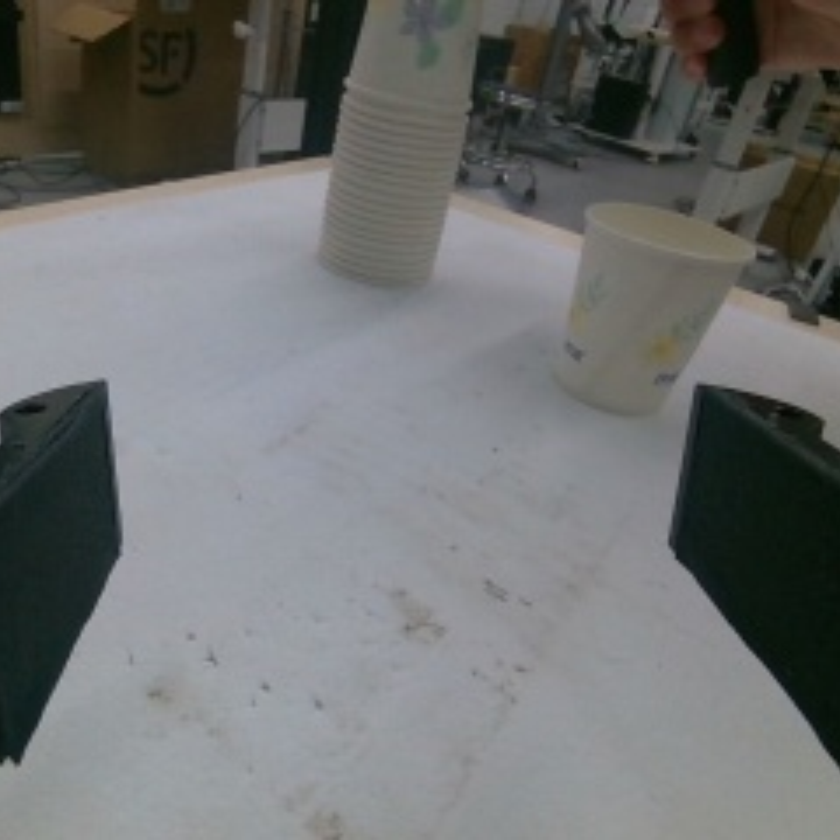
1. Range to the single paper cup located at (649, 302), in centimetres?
32.1
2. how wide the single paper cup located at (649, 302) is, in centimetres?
5.7
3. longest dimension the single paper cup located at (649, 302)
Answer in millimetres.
95
